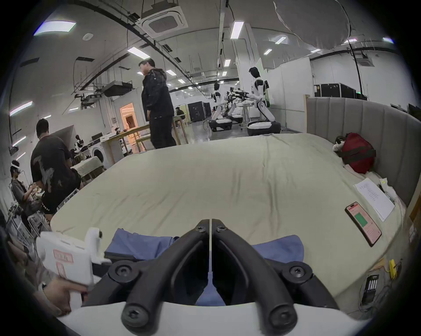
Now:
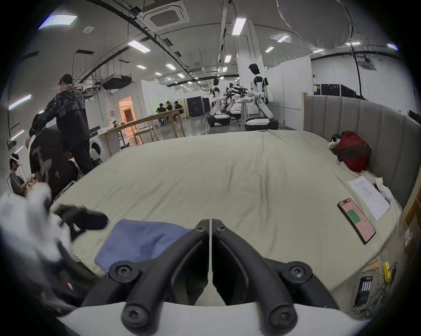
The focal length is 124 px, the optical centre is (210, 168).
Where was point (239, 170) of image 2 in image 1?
[247, 177]
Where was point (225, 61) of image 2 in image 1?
[225, 65]
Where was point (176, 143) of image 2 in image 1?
[179, 150]
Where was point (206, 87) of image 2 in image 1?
[206, 92]
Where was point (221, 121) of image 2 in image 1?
[223, 126]
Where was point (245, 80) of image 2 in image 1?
[246, 84]
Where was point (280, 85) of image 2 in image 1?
[281, 88]
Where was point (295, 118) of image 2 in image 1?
[297, 120]
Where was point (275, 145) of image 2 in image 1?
[280, 150]
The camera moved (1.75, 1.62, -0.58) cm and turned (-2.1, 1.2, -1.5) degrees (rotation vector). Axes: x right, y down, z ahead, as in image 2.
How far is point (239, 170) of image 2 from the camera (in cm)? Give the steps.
In image 1: (247, 177)
Lens distortion: small
Without the rotation = (247, 177) rotated by (2.1, -1.2, 1.5) degrees = (244, 173)
Disparity in x = 244 - 239 = 5 px, too small to triangulate
Depth ~ 49.0 cm
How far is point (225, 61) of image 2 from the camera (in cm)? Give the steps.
In image 1: (225, 65)
Lens distortion: too large to triangulate
Depth ~ 532.5 cm
